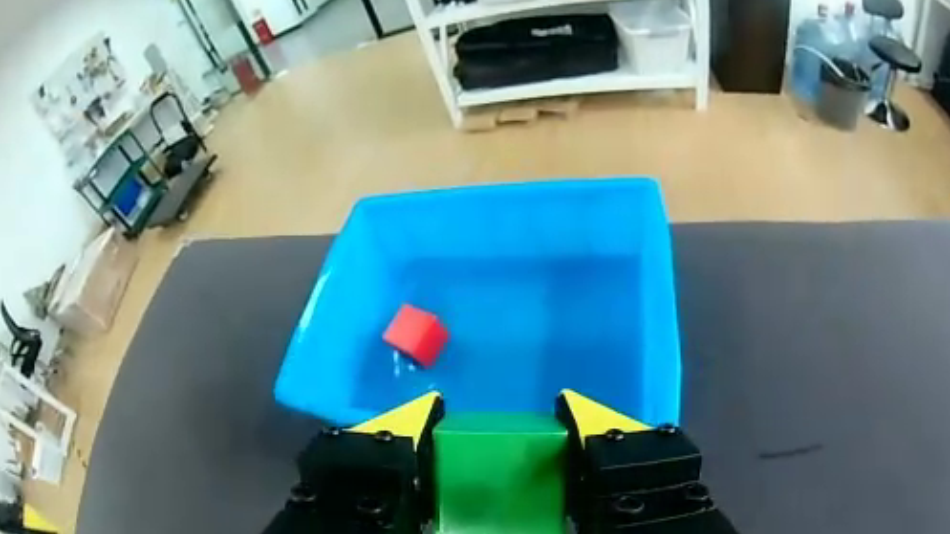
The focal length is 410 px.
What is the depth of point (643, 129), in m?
1.498
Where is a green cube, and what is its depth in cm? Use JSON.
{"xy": [499, 481], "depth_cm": 8.7}
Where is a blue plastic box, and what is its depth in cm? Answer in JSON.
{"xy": [480, 200], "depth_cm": 27.7}
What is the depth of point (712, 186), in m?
1.245
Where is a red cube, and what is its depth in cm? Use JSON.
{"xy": [415, 333], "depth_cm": 26.1}
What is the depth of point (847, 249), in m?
0.249
